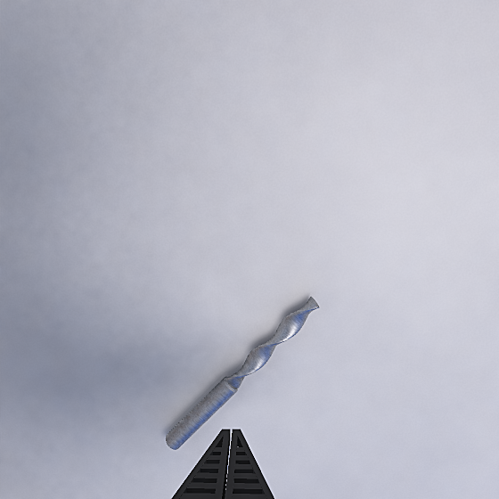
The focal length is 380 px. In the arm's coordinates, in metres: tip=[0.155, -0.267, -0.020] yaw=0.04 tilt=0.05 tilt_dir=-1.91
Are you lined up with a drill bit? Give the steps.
Drill bit: at (236, 379)
Going straight down, the gripper lands at: (241, 350)
Gap right in the picture ≈ -0.001 m
Gap up in the picture ≈ -0.012 m
Picture right, in the arm's axes = (cos(yaw), sin(yaw)) = (cos(0.04), sin(0.04)) = (0.999, 0.040)
Picture up, in the arm's axes = (-sin(yaw), cos(yaw)) = (-0.040, 0.999)
Move = gap right · picture right + gap up · picture up = -0.001 · (0.999, 0.040) + (-0.012) · (-0.040, 0.999) = (-0.001, -0.012) m
Target = tip + move = (0.155, -0.267) + (-0.001, -0.012) = (0.154, -0.279) m
Distance to move = √((-0.001)² + (-0.012)²) = 0.012 m
Lined up (within 0.02 m)? 0.012 < 0.02, so yes
